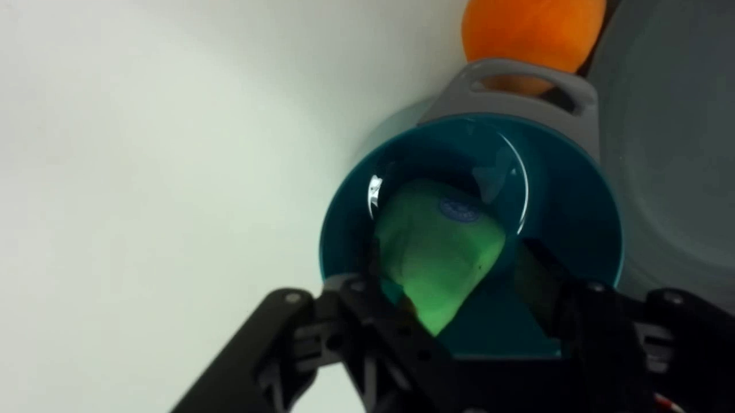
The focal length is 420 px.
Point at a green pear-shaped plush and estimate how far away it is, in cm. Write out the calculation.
Pixel: (442, 241)
Endpoints: (384, 206), (477, 285)
Size in the image = √((477 − 384)² + (285 − 206)²) = 122 px
True size ≈ 5.8 cm
Depth = focal length × true size ÷ size in the image = 420 × 5.8 ÷ 122 = 20.0 cm
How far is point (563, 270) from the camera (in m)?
0.135
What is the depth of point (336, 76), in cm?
22.3
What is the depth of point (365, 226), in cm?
21.9
